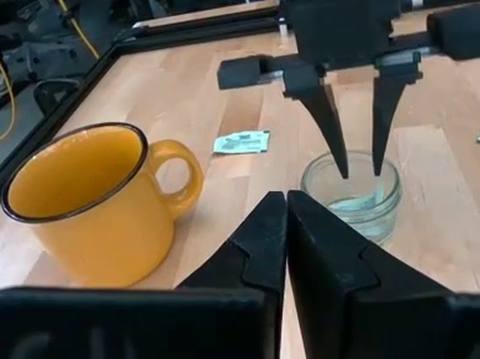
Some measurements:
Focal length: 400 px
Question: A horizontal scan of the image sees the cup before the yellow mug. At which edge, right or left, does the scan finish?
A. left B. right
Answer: A.

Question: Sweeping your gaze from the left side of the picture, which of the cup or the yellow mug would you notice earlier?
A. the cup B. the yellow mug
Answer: B.

